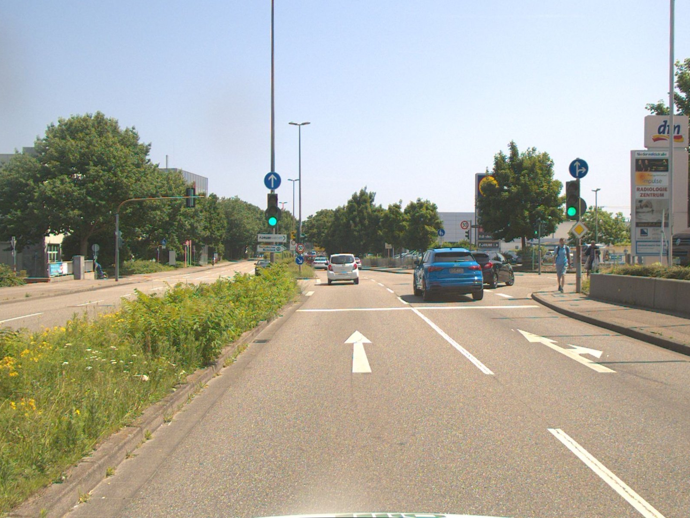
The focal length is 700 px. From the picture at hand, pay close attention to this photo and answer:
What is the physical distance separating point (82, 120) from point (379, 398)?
242 feet

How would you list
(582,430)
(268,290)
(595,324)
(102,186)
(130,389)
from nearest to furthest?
(582,430) < (130,389) < (595,324) < (268,290) < (102,186)

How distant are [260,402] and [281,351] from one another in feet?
12.4

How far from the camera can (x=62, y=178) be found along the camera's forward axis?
66427 millimetres

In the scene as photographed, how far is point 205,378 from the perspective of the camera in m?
8.29

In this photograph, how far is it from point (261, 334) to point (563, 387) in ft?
22.8

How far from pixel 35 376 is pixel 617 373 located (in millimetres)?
6785

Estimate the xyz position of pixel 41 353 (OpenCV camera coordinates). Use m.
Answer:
(-2.82, 0.84, 6.50)

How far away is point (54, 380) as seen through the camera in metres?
6.62

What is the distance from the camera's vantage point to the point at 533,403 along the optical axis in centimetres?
710

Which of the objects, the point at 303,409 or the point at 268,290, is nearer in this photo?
the point at 303,409

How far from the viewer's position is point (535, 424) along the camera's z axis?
20.4ft

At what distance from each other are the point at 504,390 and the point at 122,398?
4084 mm

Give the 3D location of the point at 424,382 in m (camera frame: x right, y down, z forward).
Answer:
(0.96, 1.41, 8.36)

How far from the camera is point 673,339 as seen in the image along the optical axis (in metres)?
11.4

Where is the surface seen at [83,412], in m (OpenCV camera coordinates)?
(-2.08, 1.16, 5.56)

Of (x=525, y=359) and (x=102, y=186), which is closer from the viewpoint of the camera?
(x=525, y=359)

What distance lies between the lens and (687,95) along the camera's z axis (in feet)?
94.8

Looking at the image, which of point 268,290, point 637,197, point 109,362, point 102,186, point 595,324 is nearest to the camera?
point 109,362

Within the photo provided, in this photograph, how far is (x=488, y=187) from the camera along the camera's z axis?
1969 inches

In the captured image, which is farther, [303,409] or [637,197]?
[637,197]

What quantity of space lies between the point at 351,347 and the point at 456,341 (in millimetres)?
1915

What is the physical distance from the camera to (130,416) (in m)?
5.91
